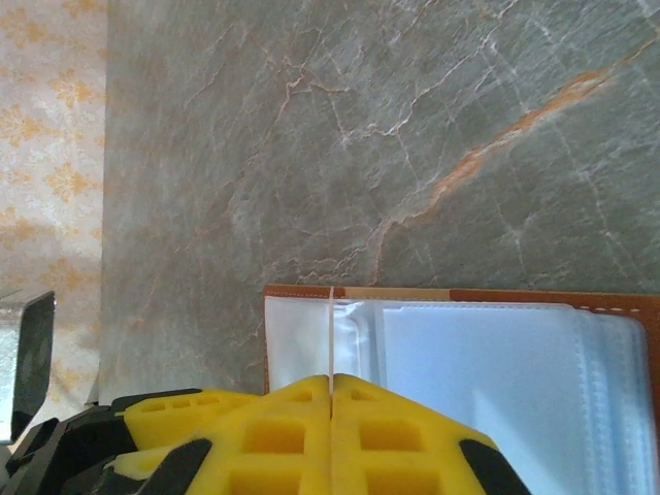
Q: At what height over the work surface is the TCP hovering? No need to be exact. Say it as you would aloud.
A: four centimetres
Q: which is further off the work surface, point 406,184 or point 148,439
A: point 148,439
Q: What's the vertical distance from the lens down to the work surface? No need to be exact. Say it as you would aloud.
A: ten centimetres
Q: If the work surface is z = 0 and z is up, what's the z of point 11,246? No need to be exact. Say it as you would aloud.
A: nine centimetres
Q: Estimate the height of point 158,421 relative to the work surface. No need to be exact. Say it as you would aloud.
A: five centimetres
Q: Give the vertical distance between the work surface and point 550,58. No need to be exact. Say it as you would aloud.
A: zero centimetres
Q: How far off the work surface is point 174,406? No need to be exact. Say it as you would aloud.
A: four centimetres
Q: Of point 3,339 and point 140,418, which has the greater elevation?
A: point 3,339
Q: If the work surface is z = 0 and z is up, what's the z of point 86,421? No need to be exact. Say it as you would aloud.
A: seven centimetres
